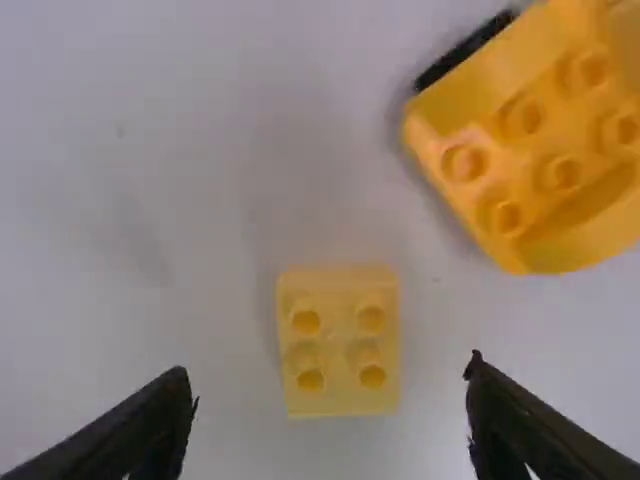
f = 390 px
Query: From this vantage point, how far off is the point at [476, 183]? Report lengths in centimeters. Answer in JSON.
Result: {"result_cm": 9.6}
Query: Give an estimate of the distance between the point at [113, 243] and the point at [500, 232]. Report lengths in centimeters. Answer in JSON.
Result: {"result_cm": 11.3}
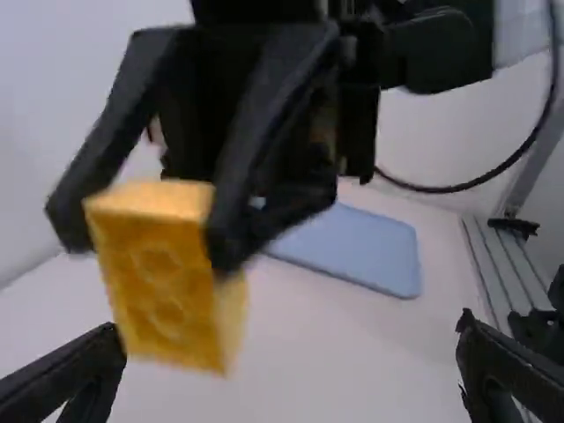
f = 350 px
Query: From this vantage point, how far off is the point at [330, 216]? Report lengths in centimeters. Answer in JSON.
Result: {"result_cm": 78.3}
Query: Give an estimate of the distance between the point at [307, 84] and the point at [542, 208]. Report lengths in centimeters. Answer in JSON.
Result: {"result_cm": 102.4}
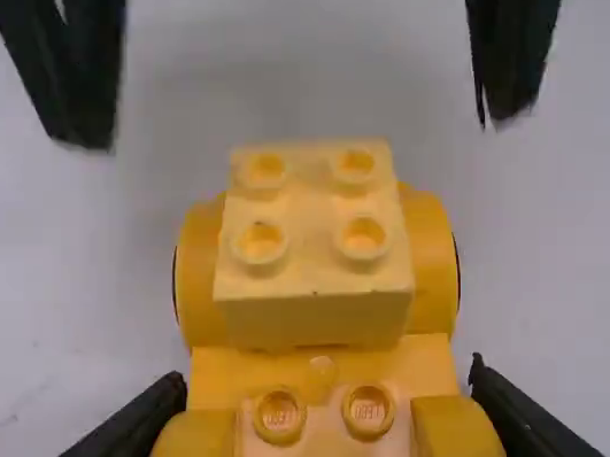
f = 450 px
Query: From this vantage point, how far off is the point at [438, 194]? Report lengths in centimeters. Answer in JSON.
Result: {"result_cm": 13.6}
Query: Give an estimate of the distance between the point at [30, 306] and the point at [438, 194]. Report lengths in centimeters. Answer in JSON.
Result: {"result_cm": 11.8}
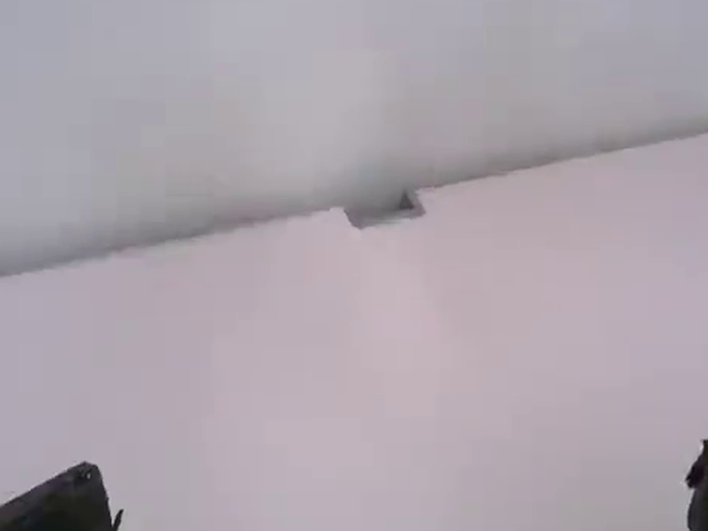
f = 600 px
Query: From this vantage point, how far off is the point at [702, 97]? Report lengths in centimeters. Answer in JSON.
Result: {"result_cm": 61.7}
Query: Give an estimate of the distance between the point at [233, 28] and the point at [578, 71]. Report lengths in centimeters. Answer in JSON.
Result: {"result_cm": 31.4}
